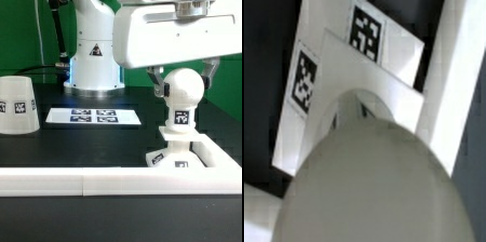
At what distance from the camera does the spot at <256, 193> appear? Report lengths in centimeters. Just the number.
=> 19.1
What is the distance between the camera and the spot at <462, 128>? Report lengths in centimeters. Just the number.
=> 18.2
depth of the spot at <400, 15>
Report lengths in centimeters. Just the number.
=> 19.5
